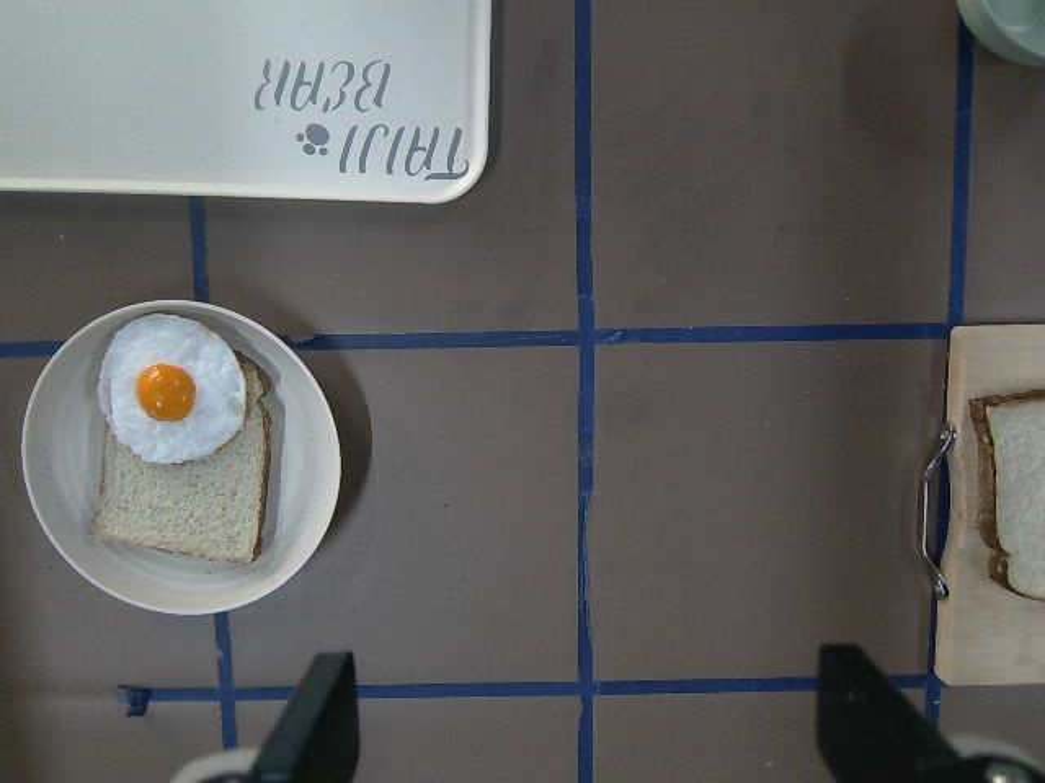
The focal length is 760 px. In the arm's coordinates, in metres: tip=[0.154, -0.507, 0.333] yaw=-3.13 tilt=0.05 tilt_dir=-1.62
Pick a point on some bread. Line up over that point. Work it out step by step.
Bread: pixel (1006, 420)
Spot straight below the gripper: (544, 450)
Gap right in the picture ≈ 0.284 m
Gap up in the picture ≈ 0.016 m
Picture right, in the arm's axes = (cos(yaw), sin(yaw)) = (cos(-3.13), sin(-3.13)) = (-1.000, -0.012)
Picture up, in the arm's axes = (-sin(yaw), cos(yaw)) = (0.012, -1.000)
Move = gap right × picture right + gap up × picture up = 0.284 × (-1.000, -0.012) + 0.016 × (0.012, -1.000) = (-0.284, -0.019) m
Target = tip + move = (0.154, -0.507) + (-0.284, -0.019) = (-0.130, -0.526) m
Length of the move = √((-0.284)² + (-0.019)²) = 0.285 m
Already lined up (within 0.02 m)? 0.285 ≥ 0.02, so no
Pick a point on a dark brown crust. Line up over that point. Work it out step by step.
Dark brown crust: pixel (977, 406)
Spot straight below the gripper: (544, 450)
Gap right in the picture ≈ 0.269 m
Gap up in the picture ≈ 0.024 m
Picture right, in the arm's axes = (cos(yaw), sin(yaw)) = (cos(-3.13), sin(-3.13)) = (-1.000, -0.012)
Picture up, in the arm's axes = (-sin(yaw), cos(yaw)) = (0.012, -1.000)
Move = gap right × picture right + gap up × picture up = 0.269 × (-1.000, -0.012) + 0.024 × (0.012, -1.000) = (-0.269, -0.027) m
Target = tip + move = (0.154, -0.507) + (-0.269, -0.027) = (-0.115, -0.534) m
Length of the move = √((-0.269)² + (-0.027)²) = 0.270 m
Already lined up (within 0.02 m)? 0.270 ≥ 0.02, so no
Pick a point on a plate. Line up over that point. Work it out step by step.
Plate: pixel (62, 431)
Spot straight below the gripper: (544, 450)
Gap right in the picture ≈ -0.305 m
Gap up in the picture ≈ 0.023 m
Picture right, in the arm's axes = (cos(yaw), sin(yaw)) = (cos(-3.13), sin(-3.13)) = (-1.000, -0.012)
Picture up, in the arm's axes = (-sin(yaw), cos(yaw)) = (0.012, -1.000)
Move = gap right × picture right + gap up × picture up = -0.305 × (-1.000, -0.012) + 0.023 × (0.012, -1.000) = (0.305, -0.019) m
Target = tip + move = (0.154, -0.507) + (0.305, -0.019) = (0.459, -0.526) m
Length of the move = √(0.305² + (-0.019)²) = 0.306 m
Already lined up (within 0.02 m)? 0.306 ≥ 0.02, so no
